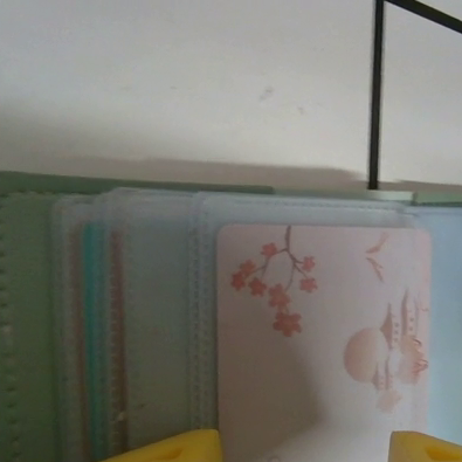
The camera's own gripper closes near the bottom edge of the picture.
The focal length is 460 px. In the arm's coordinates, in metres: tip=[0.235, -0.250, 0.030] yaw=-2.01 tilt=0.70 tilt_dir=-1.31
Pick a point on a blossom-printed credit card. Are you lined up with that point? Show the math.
Blossom-printed credit card: pixel (325, 312)
Where the gripper would land if lowered vertically: (282, 438)
Offset right in the image ≈ 0.011 m
Offset up in the image ≈ 0.027 m
Image right, in the arm's axes = (cos(yaw), sin(yaw)) = (cos(-2.01), sin(-2.01)) = (-0.425, -0.905)
Image up, in the arm's axes = (-sin(yaw), cos(yaw)) = (0.905, -0.425)
Move = offset right * image right + offset up * image up = 0.011 * (-0.425, -0.905) + 0.027 * (0.905, -0.425) = (0.020, -0.021) m
Target = tip + move = (0.235, -0.250) + (0.020, -0.021) = (0.255, -0.271) m
Distance to move = sqrt(0.020^2 + (-0.021)^2) = 0.029 m
Lined up (within 0.02 m)? 0.029 >= 0.02, so no
